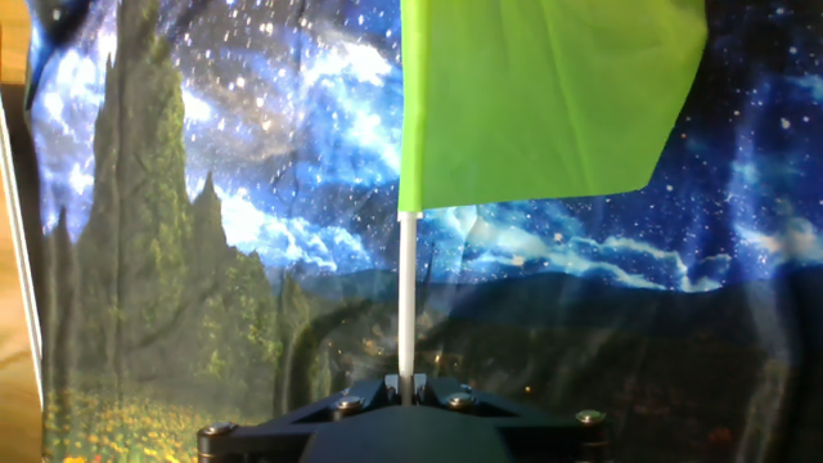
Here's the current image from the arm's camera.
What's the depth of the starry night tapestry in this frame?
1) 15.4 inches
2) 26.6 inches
2
